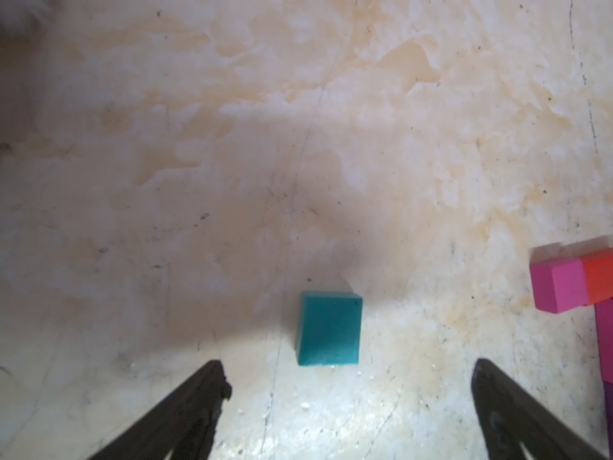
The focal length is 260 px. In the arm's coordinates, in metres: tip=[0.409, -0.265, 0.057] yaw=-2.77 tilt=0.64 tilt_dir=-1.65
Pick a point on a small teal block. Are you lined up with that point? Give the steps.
Small teal block: pixel (328, 334)
Spot straight below the gripper: (327, 347)
Gap right in the picture ≈ 0.001 m
Gap up in the picture ≈ 0.005 m
Picture right, in the arm's axes = (cos(yaw), sin(yaw)) = (cos(-2.77), sin(-2.77)) = (-0.932, -0.363)
Picture up, in the arm's axes = (-sin(yaw), cos(yaw)) = (0.363, -0.932)
Move = gap right * picture right + gap up * picture up = 0.001 * (-0.932, -0.363) + 0.005 * (0.363, -0.932) = (0.001, -0.005) m
Goal = tip + move = (0.409, -0.265) + (0.001, -0.005) = (0.410, -0.270) m
Distance to move = sqrt(0.001^2 + (-0.005)^2) = 0.005 m
Lined up (within 0.02 m)? 0.005 < 0.02, so yes
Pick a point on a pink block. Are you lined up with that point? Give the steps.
Pink block: pixel (558, 276)
Spot straight below the gripper: (327, 347)
Gap right in the picture ≈ 0.155 m
Gap up in the picture ≈ 0.026 m
Picture right, in the arm's axes = (cos(yaw), sin(yaw)) = (cos(-2.77), sin(-2.77)) = (-0.932, -0.363)
Picture up, in the arm's axes = (-sin(yaw), cos(yaw)) = (0.363, -0.932)
Move = gap right * picture right + gap up * picture up = 0.155 * (-0.932, -0.363) + 0.026 * (0.363, -0.932) = (-0.135, -0.080) m
Goal = tip + move = (0.409, -0.265) + (-0.135, -0.080) = (0.274, -0.345) m
Distance to move = sqrt((-0.135)^2 + (-0.080)^2) = 0.157 m
Lined up (within 0.02 m)? 0.157 >= 0.02, so no
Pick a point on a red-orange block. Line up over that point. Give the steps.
Red-orange block: pixel (609, 265)
Spot straight below the gripper: (327, 347)
Gap right in the picture ≈ 0.208 m
Gap up in the picture ≈ 0.033 m
Picture right, in the arm's axes = (cos(yaw), sin(yaw)) = (cos(-2.77), sin(-2.77)) = (-0.932, -0.363)
Picture up, in the arm's axes = (-sin(yaw), cos(yaw)) = (0.363, -0.932)
Move = gap right * picture right + gap up * picture up = 0.208 * (-0.932, -0.363) + 0.033 * (0.363, -0.932) = (-0.182, -0.106) m
Goal = tip + move = (0.409, -0.265) + (-0.182, -0.106) = (0.227, -0.371) m
Distance to move = sqrt((-0.182)^2 + (-0.106)^2) = 0.211 m
Lined up before moving (within 0.02 m)? 0.211 >= 0.02, so no
